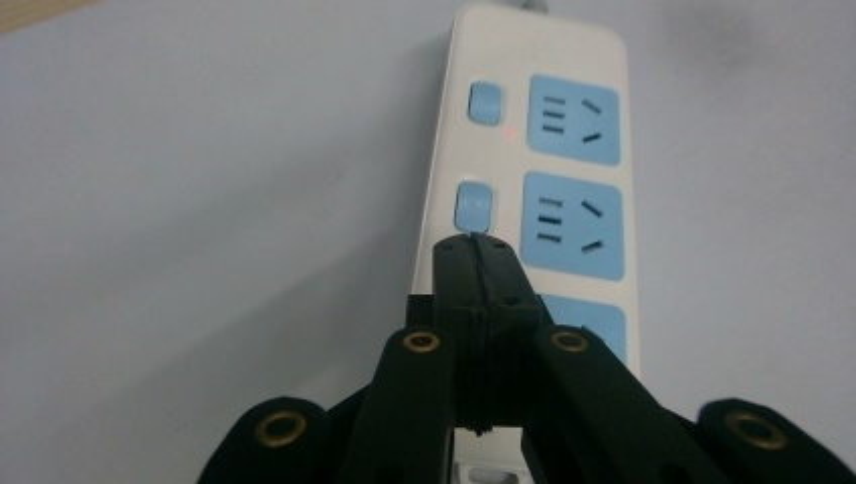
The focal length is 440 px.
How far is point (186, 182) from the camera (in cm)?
16.3
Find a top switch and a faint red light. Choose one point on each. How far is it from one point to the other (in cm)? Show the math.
Top switch: at (485, 103), depth ≈ 15.5 cm
Faint red light: at (509, 136), depth ≈ 15.1 cm
Difference across the image ≈ 1.5 cm
Depth difference = 15.5 - 15.1 = 0.4 cm
Total distance = sqrt(difference across the image^2 + depth difference^2) = sqrt(1.5^2 + 0.4^2) = 1.6 cm
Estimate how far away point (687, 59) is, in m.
0.215
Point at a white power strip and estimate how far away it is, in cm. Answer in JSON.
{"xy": [525, 182], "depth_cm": 14.5}
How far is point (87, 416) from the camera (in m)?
0.134
